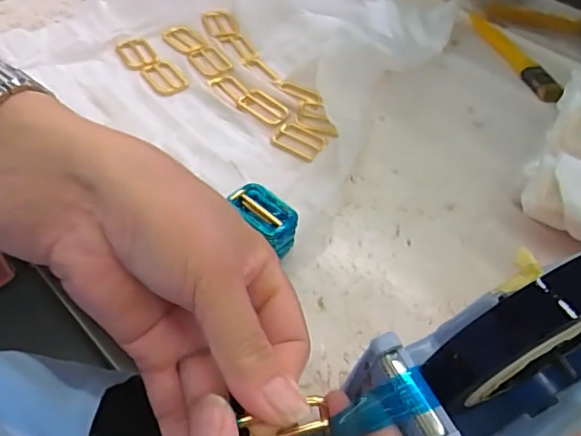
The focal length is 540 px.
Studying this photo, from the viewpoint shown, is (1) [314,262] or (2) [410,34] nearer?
(1) [314,262]

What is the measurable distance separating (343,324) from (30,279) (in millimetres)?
1054

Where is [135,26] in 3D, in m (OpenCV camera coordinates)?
(-0.157, -0.193, 0.545)

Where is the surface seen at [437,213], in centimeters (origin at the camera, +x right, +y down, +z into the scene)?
(11.2, -0.4, 41.1)

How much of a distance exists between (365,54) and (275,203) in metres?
0.178

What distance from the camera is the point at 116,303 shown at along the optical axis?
0.231 m

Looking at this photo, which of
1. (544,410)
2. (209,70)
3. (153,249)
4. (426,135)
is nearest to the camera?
(153,249)

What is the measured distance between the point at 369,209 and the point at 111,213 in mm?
239

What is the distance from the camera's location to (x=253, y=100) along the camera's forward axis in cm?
48.1

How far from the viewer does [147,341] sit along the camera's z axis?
250 millimetres

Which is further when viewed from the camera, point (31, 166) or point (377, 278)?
point (377, 278)

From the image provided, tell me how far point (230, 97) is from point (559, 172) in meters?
0.273

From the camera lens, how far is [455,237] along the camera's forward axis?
40.6 centimetres

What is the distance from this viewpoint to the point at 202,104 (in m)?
0.479

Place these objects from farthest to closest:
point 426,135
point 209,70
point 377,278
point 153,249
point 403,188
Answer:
point 209,70 > point 426,135 > point 403,188 > point 377,278 > point 153,249

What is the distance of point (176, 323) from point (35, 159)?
96mm

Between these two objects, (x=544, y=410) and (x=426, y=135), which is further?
(x=426, y=135)

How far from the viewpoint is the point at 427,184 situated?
428 mm

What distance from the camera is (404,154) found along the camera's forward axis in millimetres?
445

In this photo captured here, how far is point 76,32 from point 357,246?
0.341 meters

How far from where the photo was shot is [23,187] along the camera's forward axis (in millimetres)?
209

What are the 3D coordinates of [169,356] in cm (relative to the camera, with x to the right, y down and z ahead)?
(-5.7, 6.4, 25.2)

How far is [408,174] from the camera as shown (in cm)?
43.0
